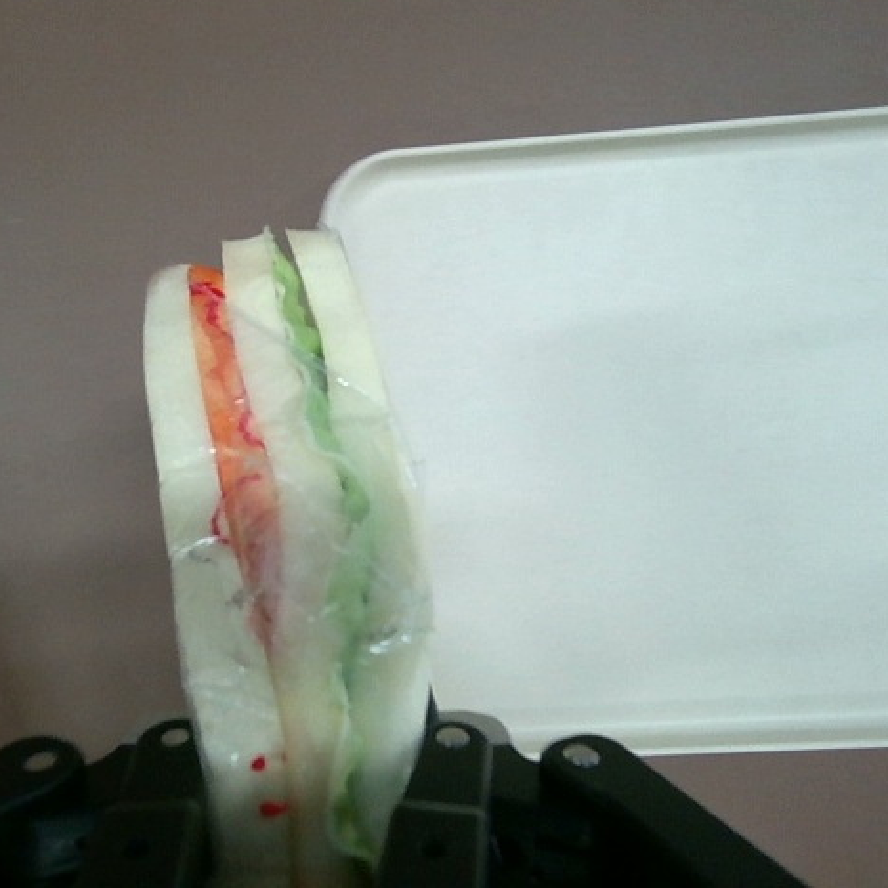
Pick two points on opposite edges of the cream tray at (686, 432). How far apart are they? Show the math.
Real size: about 26.8 cm
Edge pixels: (654, 129), (677, 753)
Size in the image = sqrt((677 - 654)^2 + (753 - 129)^2) = 624 px
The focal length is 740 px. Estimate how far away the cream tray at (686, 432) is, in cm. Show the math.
Depth = focal length * real size / size in the image = 740 * 26.8 / 624 = 31.8 cm
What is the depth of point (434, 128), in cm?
31.8
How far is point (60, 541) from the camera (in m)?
0.340
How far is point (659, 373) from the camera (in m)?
0.315
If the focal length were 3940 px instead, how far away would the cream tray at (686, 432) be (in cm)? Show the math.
Depth = focal length * real size / size in the image = 3940 * 26.8 / 624 = 169.2 cm
